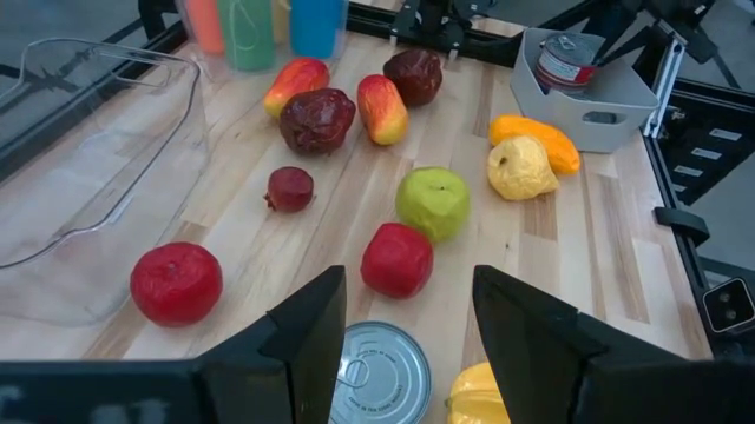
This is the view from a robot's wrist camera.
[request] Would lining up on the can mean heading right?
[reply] nope
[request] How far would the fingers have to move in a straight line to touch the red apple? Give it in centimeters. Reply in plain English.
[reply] The red apple is 21.4 cm away.
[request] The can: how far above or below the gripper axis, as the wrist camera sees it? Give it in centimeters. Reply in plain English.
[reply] You need 15.7 cm down.
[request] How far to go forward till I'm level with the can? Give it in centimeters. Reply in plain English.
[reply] 13.1 cm.
